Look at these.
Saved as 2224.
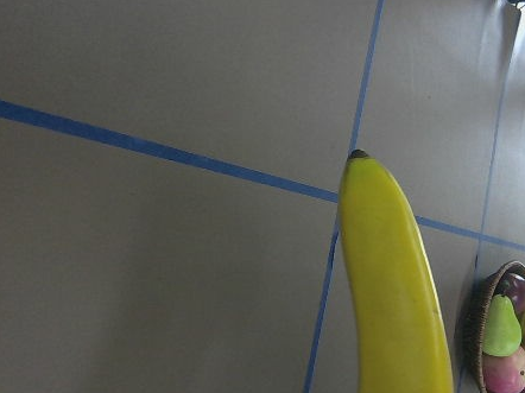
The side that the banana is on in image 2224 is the right.
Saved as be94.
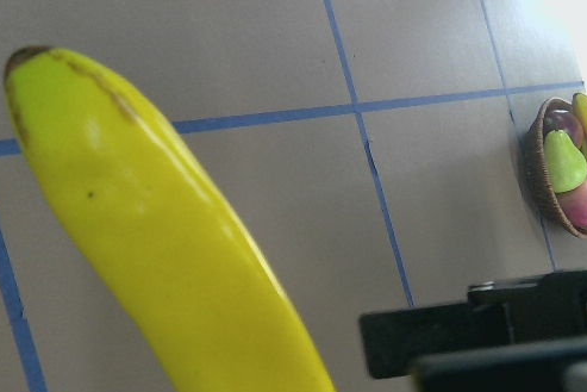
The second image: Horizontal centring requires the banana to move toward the right.
